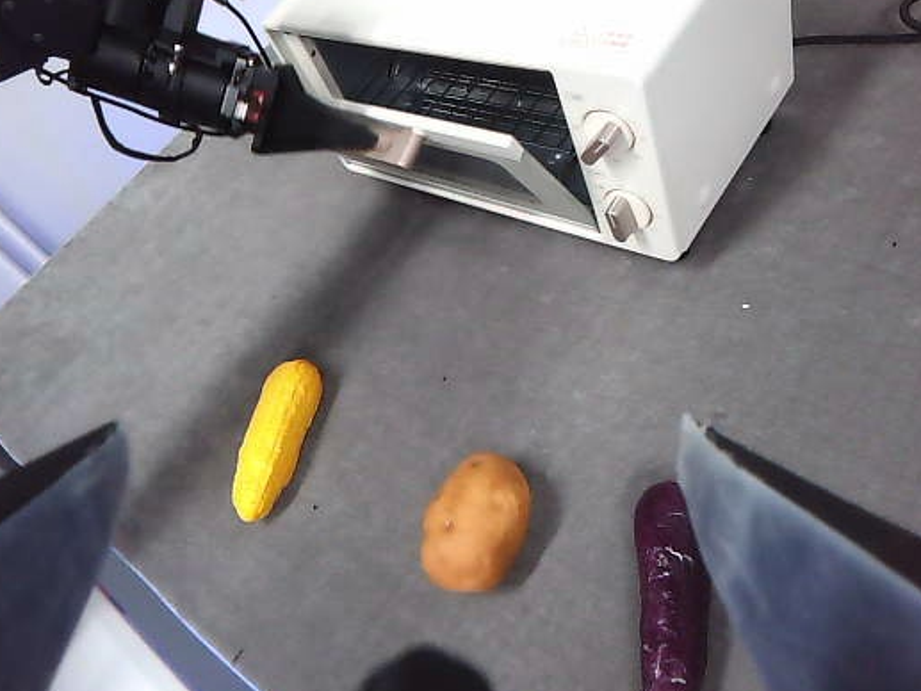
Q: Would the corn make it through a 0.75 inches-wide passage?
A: no
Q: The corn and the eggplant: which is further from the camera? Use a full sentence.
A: Of the corn and the eggplant, the one sitting further away is the corn.
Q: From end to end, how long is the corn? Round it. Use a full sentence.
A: The overall length of the corn works out to 5 inches.
